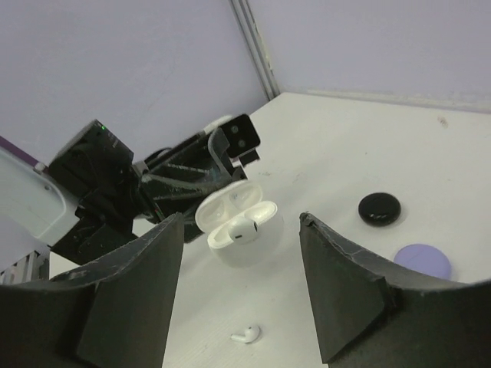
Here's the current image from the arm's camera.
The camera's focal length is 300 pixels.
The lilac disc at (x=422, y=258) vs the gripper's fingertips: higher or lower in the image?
The lilac disc at (x=422, y=258) is lower in the image.
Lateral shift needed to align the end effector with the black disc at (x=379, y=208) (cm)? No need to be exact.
Maybe 16 centimetres to the right.
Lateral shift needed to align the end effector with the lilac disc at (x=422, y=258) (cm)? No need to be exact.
Maybe 17 centimetres to the right.
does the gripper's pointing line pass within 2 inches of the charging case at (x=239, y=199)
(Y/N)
Y
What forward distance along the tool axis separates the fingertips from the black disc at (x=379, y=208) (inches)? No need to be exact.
The black disc at (x=379, y=208) is 5 inches ahead.
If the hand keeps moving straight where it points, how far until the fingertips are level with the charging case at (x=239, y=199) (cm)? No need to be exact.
3 centimetres ahead.
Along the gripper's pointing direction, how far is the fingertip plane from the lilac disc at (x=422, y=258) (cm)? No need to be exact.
It's 4 centimetres.
